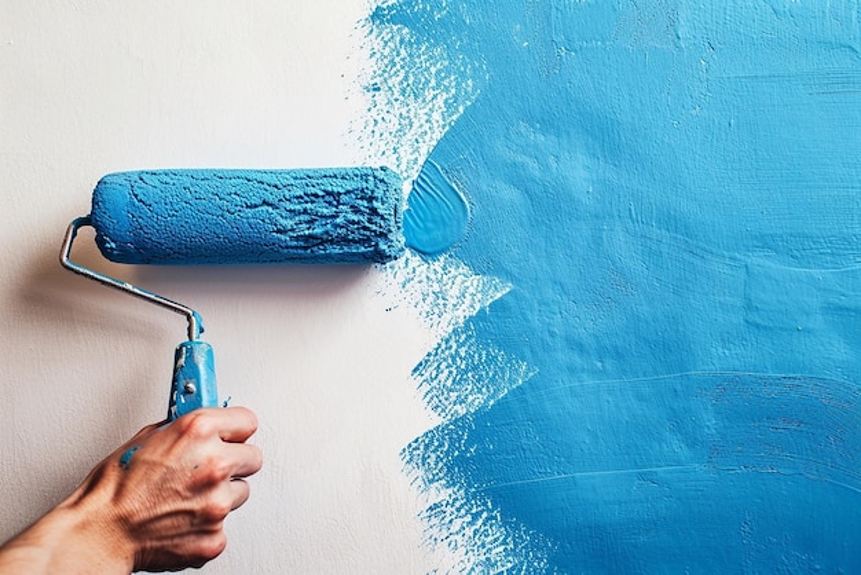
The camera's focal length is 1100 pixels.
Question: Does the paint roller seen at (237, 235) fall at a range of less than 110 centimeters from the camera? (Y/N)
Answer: Y

